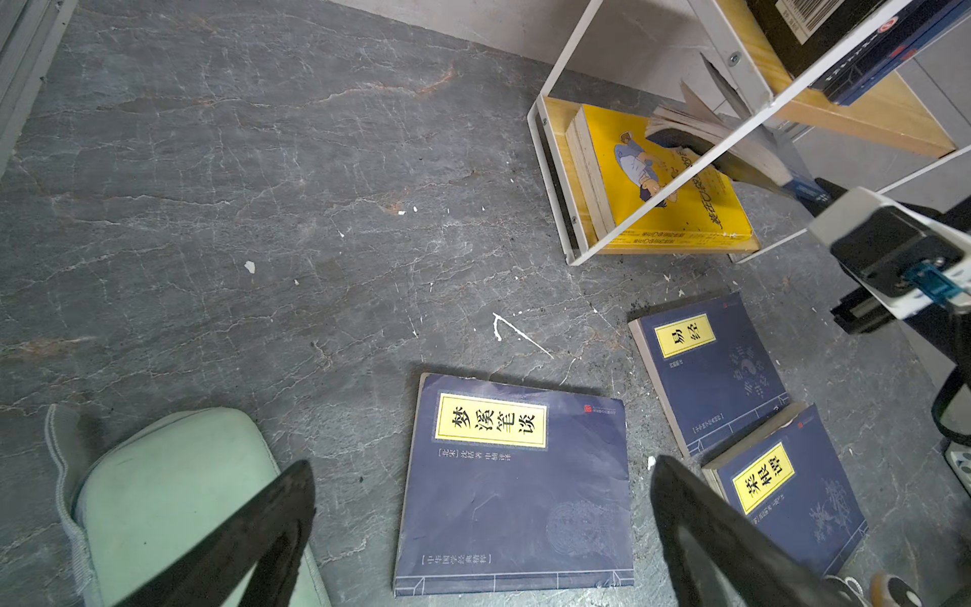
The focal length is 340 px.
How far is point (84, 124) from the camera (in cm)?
25.9
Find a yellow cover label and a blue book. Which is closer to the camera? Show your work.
Yellow cover label: pixel (473, 420), depth ≈ 26.2 cm
Blue book: pixel (719, 388), depth ≈ 37.2 cm
Depths: 26.2 < 37.2
Answer: yellow cover label
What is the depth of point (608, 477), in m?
0.284
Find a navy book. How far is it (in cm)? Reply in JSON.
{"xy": [517, 489], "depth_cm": 25.8}
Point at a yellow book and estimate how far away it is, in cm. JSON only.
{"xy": [625, 167], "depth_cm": 36.1}
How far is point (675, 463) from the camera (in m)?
0.087
